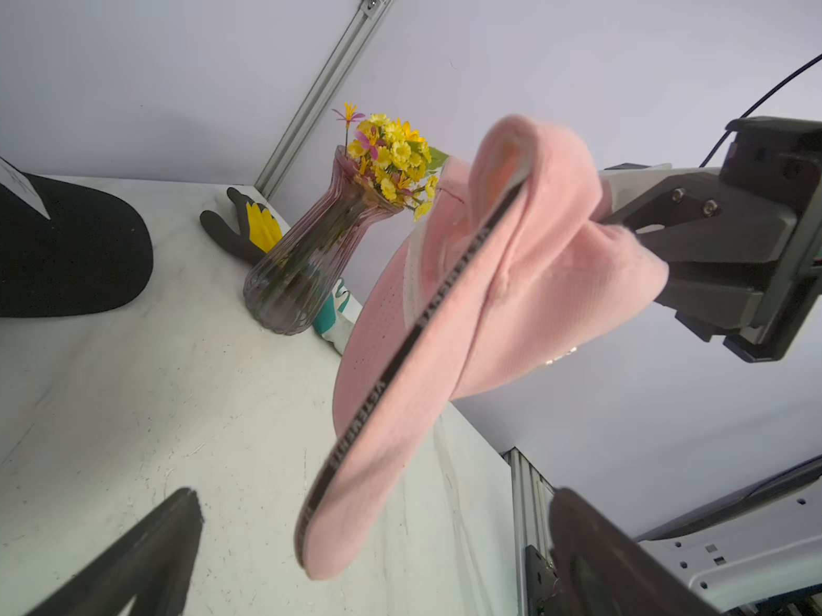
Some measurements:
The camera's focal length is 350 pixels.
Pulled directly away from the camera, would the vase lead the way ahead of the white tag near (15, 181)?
yes
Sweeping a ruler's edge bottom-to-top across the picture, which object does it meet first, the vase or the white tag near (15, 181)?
the vase
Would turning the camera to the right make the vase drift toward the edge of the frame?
yes
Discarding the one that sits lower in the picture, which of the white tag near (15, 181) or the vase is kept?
the white tag
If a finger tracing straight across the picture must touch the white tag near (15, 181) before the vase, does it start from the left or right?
left
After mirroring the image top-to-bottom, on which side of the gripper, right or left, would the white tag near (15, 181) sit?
left
